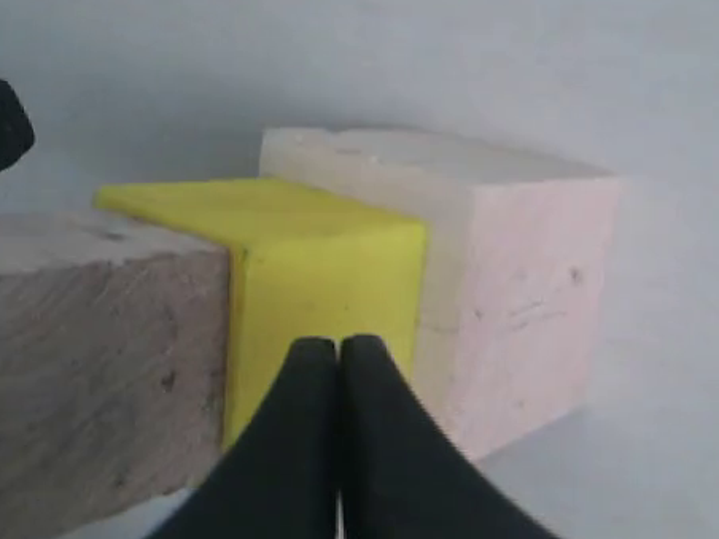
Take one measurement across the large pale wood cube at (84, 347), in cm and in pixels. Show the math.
Real size ~ 6.1 cm
Opposite edges: (52, 217), (124, 508)
Size in pixels = sqrt((124 - 52)**2 + (508 - 217)**2) = 300 px
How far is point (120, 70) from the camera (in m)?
0.453
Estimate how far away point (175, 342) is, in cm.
15.2
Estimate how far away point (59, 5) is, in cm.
50.2
